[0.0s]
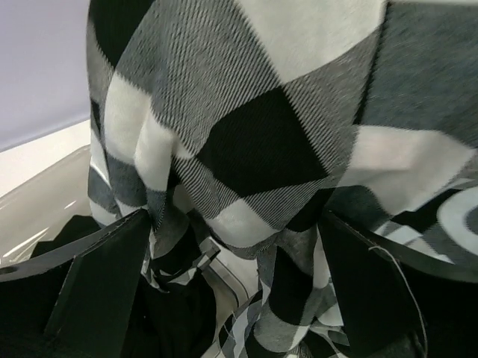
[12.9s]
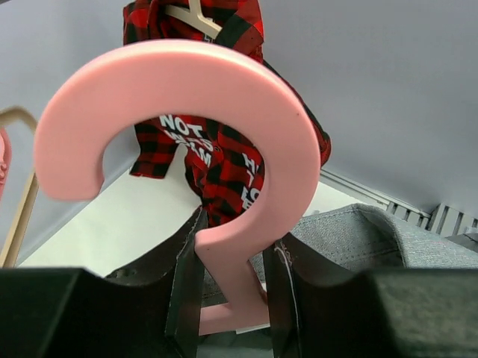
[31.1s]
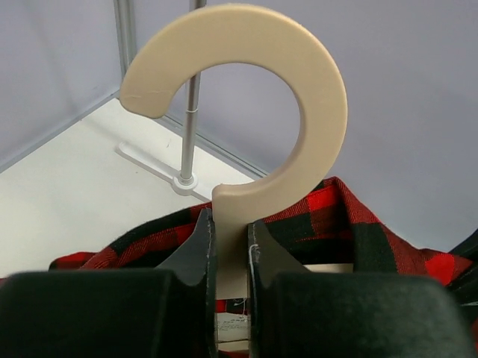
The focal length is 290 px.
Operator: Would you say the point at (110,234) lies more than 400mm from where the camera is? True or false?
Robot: True.
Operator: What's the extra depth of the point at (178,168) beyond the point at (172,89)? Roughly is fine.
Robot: 631mm.
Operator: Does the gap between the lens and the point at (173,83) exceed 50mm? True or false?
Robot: True.
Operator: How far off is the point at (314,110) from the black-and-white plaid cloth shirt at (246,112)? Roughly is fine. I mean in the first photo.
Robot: 21mm.
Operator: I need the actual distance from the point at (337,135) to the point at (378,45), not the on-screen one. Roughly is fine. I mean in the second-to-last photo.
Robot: 236mm.
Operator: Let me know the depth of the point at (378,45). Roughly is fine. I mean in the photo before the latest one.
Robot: 508mm.
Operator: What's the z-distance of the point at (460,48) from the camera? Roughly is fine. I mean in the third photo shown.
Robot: 439mm.
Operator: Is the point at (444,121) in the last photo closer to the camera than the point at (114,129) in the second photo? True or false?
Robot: False.
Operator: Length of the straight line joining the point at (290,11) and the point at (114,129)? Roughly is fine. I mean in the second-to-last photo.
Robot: 588mm.
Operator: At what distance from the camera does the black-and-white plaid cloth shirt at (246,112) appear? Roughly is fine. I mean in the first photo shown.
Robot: 92mm.
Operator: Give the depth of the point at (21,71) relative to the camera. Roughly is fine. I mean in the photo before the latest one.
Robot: 512mm.
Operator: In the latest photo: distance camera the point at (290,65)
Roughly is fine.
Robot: 88mm.
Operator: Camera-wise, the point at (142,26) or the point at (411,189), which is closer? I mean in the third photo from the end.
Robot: The point at (142,26).
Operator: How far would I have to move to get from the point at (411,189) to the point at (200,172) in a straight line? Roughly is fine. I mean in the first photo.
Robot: 77mm.
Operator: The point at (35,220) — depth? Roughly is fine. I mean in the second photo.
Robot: 670mm.
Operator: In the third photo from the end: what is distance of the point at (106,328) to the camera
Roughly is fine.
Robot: 101mm.
